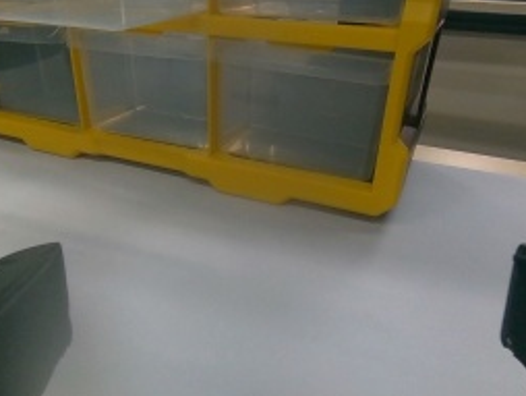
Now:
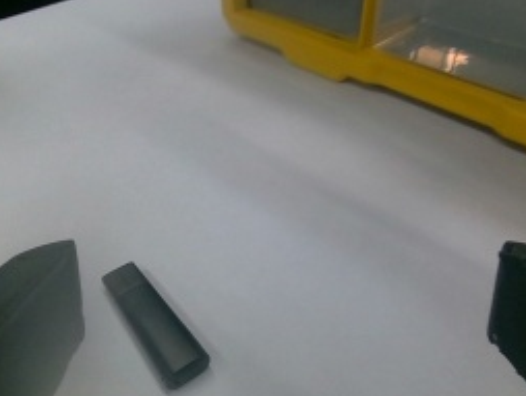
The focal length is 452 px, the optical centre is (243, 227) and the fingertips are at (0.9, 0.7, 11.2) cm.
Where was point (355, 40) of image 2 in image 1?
[79, 123]
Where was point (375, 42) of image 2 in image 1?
[94, 123]
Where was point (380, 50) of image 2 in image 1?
[99, 129]
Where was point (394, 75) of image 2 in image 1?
[111, 145]
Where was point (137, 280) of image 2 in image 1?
out of view
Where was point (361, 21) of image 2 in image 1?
[78, 107]
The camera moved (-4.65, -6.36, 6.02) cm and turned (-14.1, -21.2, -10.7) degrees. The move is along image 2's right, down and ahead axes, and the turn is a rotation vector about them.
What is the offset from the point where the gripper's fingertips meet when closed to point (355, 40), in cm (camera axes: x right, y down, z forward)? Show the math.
Same point in image 1: (79, 123)
Lens distortion: small
Corrected for the turn = (79, 123) rotated by (14.1, 21.2, 10.7) degrees = (279, -10)
Parallax in x = 279 - 355 = -76 px
Pixels from centre = 279 - 243 = 36 px
Depth = (focal length * move right - pixels from centre * move ahead) / parallax = (452 * (-4.65) - 36 * 6.02) / (-76) = (-2101.8 - 216.72) / (-76) = -2318.52 / (-76) = 30.5 cm
Right of the camera = (x - centre x) * depth / focal length = (355 - 243) * 30.5 / 452 = 7.6 cm
Down from the camera = (y - centre y) * depth / focal length = (40 - 227) * 30.5 / 452 = -12.6 cm
From the fingertips = (right, down, depth) - fingertips = (7.6, -12.6, 30.5) - (0.9, 0.7, 11.2) = (6.7, -13.3, 19.3) cm
Between the fingers? no
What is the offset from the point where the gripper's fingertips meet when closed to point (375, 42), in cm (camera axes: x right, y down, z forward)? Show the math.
Same point in image 1: (94, 123)
Lens distortion: small
Corrected for the turn = (94, 123) rotated by (14.1, 21.2, 10.7) degrees = (294, -9)
Parallax in x = 294 - 375 = -81 px
Pixels from centre = 294 - 243 = 51 px
Depth = (focal length * move right - pixels from centre * move ahead) / parallax = (452 * (-4.65) - 51 * 6.02) / (-81) = (-2101.8 - 307.02) / (-81) = -2408.82 / (-81) = 29.7 cm
Right of the camera = (x - centre x) * depth / focal length = (375 - 243) * 29.7 / 452 = 8.7 cm
Down from the camera = (y - centre y) * depth / focal length = (42 - 227) * 29.7 / 452 = -12.2 cm
From the fingertips = (right, down, depth) - fingertips = (8.7, -12.2, 29.7) - (0.9, 0.7, 11.2) = (7.8, -12.9, 18.5) cm
Between the fingers? no
